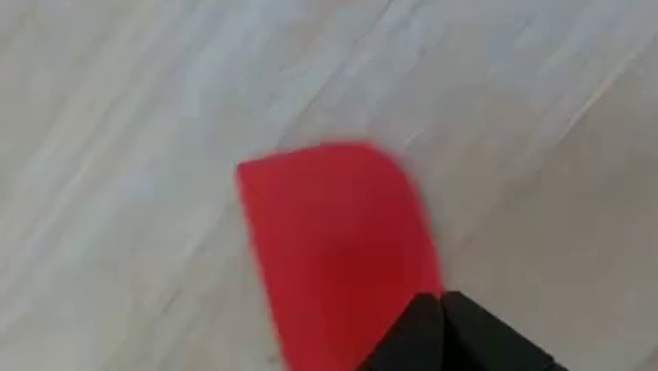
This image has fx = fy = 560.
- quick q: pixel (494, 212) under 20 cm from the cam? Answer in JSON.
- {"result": true}
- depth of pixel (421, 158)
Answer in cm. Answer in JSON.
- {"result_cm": 12.7}
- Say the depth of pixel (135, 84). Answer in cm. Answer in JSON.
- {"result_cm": 14.0}
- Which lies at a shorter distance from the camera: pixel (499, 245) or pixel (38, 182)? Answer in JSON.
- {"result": "pixel (499, 245)"}
